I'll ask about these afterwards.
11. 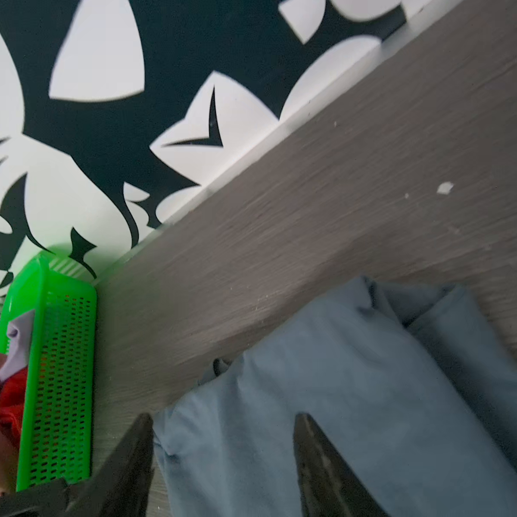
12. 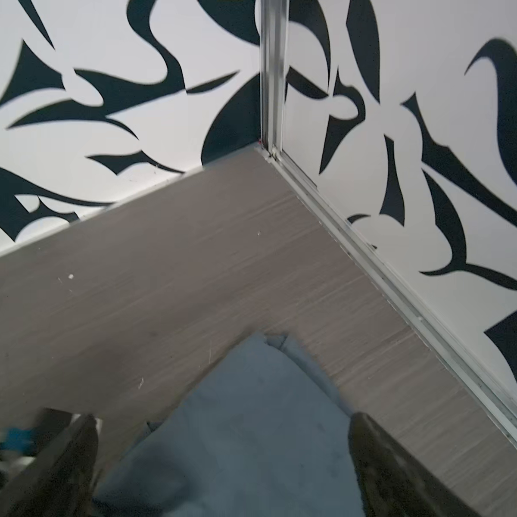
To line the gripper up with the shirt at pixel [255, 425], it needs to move 1.4 in to the right.
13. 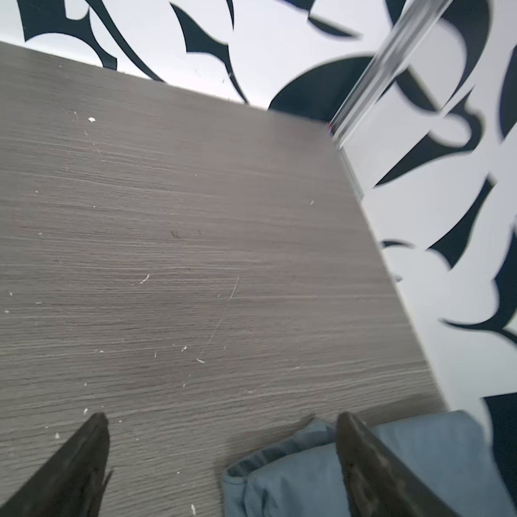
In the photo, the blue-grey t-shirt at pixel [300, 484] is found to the right of the gripper.
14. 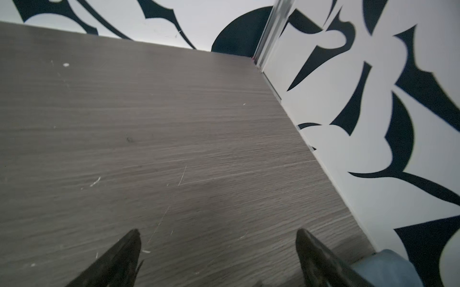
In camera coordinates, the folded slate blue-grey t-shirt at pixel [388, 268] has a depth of 6.7 in.
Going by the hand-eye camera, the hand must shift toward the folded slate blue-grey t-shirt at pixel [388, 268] down.
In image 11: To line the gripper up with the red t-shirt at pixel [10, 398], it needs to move 10.7 in to the left.
